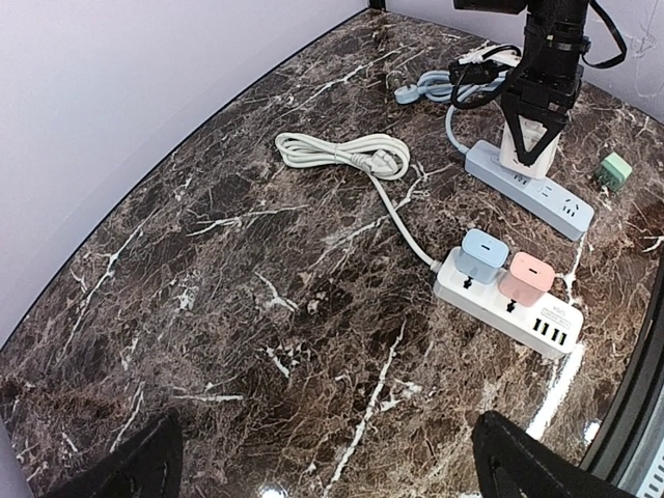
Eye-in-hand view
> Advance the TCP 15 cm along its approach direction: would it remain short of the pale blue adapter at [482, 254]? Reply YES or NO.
YES
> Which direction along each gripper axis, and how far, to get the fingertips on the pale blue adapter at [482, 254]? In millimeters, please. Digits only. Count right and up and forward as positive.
137, -35, 204
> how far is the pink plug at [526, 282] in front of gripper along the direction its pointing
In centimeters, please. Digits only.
17.6
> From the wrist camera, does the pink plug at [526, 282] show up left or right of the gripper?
right
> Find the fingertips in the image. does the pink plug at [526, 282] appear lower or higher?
higher
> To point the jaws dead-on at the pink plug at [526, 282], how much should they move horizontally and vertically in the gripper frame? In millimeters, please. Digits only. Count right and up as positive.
172, -49
